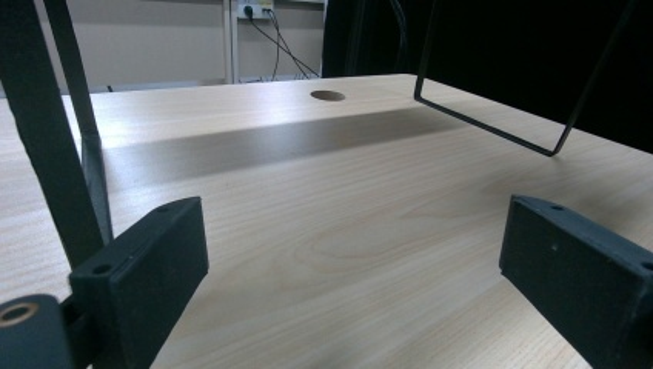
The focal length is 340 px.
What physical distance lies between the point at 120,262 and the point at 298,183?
0.587 feet

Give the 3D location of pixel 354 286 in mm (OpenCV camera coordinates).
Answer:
(14, 49, 160)

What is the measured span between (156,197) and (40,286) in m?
0.076

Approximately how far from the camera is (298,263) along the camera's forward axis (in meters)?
0.170

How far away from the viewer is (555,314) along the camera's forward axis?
0.081m

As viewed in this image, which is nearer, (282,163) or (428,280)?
(428,280)

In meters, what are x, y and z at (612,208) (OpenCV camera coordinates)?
(0.219, 0.018, 0.255)

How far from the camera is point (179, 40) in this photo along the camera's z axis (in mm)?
1276

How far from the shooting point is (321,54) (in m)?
1.714

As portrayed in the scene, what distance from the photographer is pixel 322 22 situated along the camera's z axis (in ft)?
5.359

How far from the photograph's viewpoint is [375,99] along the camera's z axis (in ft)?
1.468

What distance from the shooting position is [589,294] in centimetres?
7.2

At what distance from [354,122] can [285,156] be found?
116 millimetres

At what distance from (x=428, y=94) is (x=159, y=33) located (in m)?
1.144

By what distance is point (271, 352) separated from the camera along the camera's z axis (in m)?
0.128

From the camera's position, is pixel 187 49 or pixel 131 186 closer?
pixel 131 186

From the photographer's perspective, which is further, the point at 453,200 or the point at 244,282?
the point at 453,200
